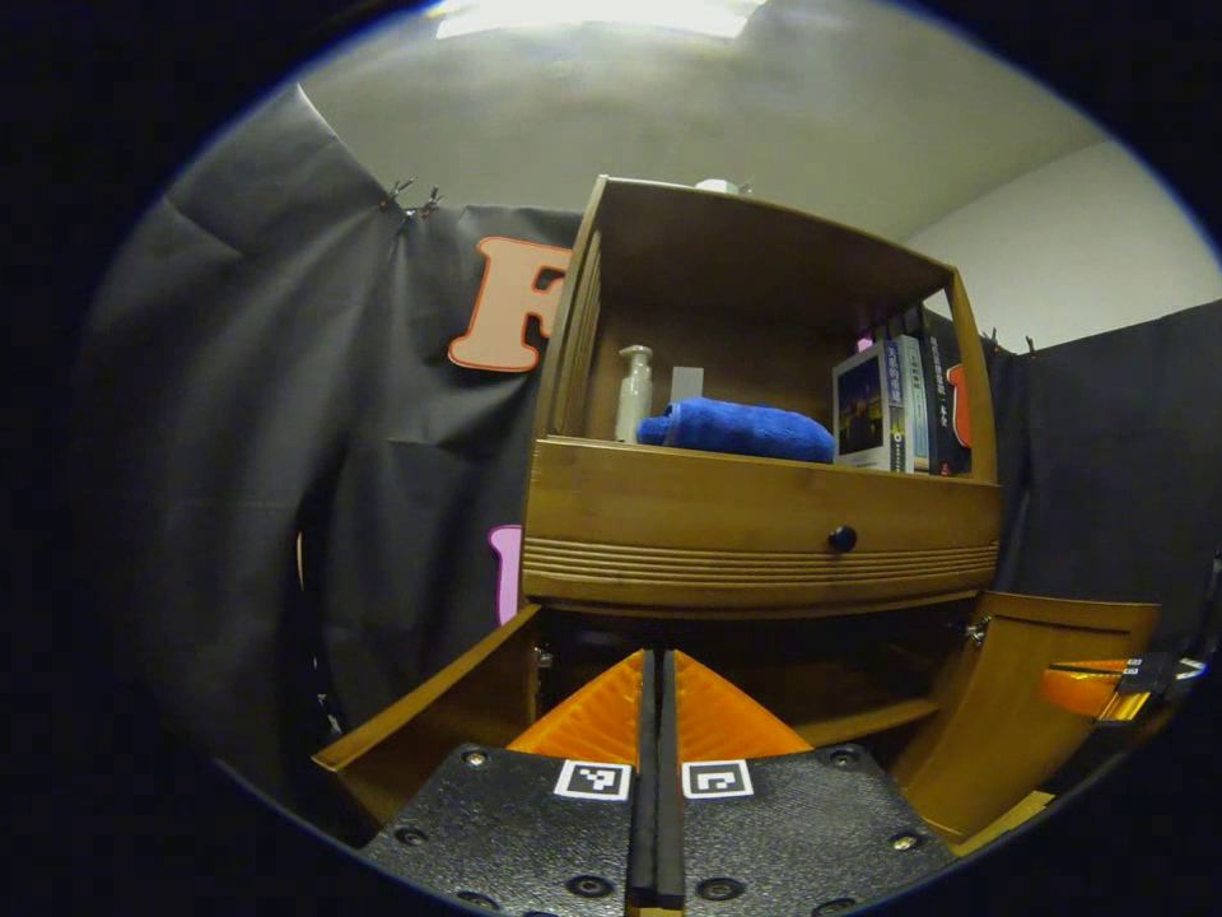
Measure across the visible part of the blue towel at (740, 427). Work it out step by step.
Actual span ≈ 18.1 cm
Edges: (648, 418), (833, 438)
Span in the image = sqrt((833 - 648)^2 + (438 - 418)^2) = 186 px
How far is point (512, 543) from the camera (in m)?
0.604
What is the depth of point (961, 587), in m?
0.350
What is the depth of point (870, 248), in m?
0.449
